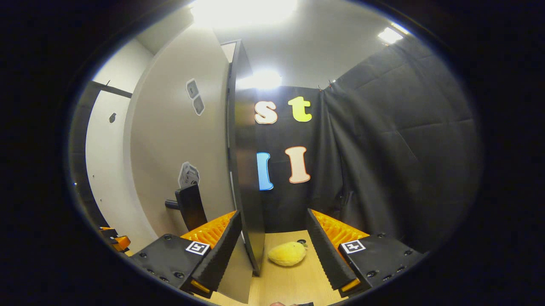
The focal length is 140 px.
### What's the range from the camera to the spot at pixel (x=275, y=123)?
The camera is 99.9 cm from the spot at pixel (x=275, y=123).

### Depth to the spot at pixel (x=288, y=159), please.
The camera is 97.7 cm from the spot at pixel (x=288, y=159).

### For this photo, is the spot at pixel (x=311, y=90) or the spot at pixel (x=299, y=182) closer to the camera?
The spot at pixel (x=299, y=182) is nearer the lens.

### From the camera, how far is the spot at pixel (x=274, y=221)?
Somewhere near 89.2 cm.

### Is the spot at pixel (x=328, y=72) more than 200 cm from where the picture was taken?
No.

